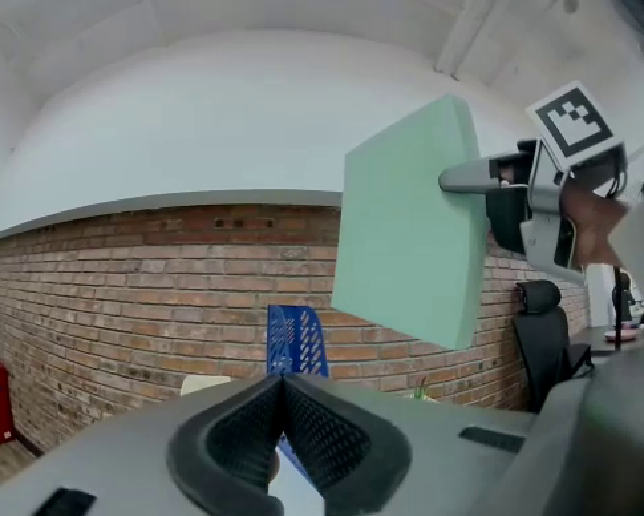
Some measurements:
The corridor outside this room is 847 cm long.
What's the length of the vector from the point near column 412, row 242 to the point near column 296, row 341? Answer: ~32.6 cm.
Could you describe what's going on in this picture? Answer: A dark gripper points over a grey table toward a blue perforated object, while another gripper device with a black-and-white square marker holds a pale green, box-like object on the right. Behind them is a brick wall with a white section above it, and a black office chair stands off to the right.
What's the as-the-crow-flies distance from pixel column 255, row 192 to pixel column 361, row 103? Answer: ~66.7 cm.
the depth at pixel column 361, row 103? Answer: ~81.7 cm.
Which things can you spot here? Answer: I can see a pale green box-like object, a blue perforated object, two grippers, a black-and-white marker, a grey table, a black chair and a brick wall.
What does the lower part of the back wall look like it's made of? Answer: Reddish-brown brick
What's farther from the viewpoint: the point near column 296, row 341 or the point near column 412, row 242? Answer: The point near column 296, row 341.
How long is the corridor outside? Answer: The corridor outside is 847 cm long.
